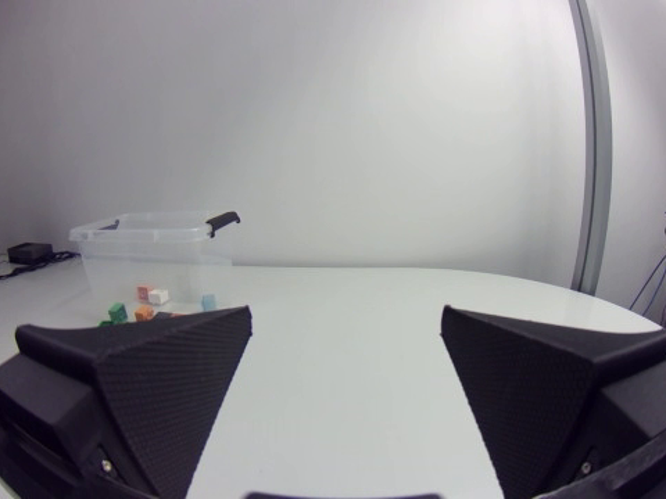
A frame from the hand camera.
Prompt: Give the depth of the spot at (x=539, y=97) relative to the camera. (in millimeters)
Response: Depth: 662 mm.

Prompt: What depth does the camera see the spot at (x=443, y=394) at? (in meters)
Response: The camera is 0.326 m from the spot at (x=443, y=394).

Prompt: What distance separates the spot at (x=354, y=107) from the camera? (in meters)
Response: 0.713 m.

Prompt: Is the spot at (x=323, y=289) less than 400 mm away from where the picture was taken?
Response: No

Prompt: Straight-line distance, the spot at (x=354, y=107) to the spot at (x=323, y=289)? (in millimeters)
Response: About 438 mm, straight-line.

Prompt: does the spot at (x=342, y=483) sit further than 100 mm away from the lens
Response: Yes

